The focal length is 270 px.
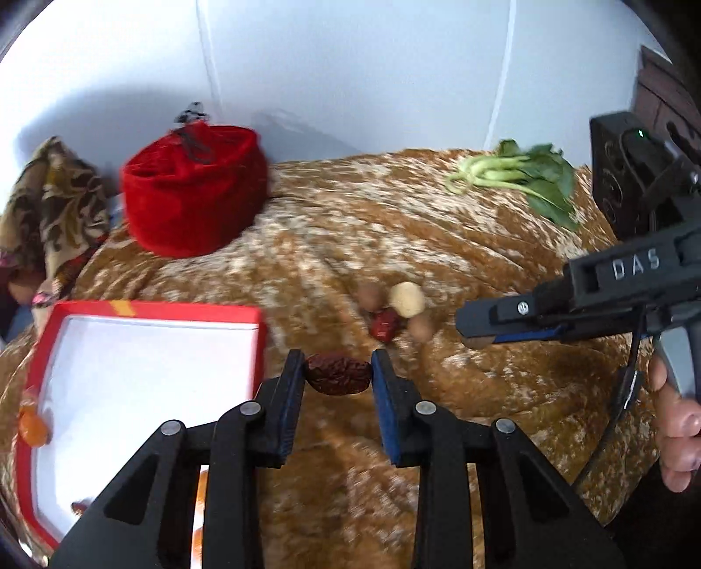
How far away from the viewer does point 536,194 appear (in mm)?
275

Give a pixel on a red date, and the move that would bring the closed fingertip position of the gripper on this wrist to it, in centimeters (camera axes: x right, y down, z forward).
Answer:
[338, 374], offset (0.0, 0.3, -1.7)

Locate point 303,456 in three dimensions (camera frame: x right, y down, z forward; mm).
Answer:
(-21, 106, 144)

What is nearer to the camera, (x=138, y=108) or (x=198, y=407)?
(x=198, y=407)

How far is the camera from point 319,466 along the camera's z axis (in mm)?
140

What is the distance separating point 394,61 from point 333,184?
0.18m

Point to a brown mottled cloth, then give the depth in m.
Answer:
[438,227], 0.236 m

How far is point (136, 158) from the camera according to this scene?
0.699 feet

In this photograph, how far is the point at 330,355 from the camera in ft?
0.39

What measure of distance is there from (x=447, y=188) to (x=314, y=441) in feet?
1.02

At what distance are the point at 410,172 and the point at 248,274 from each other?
0.24 m

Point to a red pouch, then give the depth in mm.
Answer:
[194, 188], 198 mm

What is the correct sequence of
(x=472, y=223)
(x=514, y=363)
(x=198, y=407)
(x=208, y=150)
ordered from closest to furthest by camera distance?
1. (x=198, y=407)
2. (x=514, y=363)
3. (x=208, y=150)
4. (x=472, y=223)

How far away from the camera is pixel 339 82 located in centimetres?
26.4

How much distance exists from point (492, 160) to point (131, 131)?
20.03 inches

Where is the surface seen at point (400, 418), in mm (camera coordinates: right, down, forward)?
(20, 41, 77)

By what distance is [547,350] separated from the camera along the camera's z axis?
0.17 meters

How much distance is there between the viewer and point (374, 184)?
302 millimetres

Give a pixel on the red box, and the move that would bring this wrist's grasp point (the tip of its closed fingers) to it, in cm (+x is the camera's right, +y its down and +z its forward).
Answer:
[148, 313], offset (-15.8, -1.3, 5.6)

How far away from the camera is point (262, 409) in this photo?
7.8 cm

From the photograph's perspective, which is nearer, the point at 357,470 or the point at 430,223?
the point at 357,470
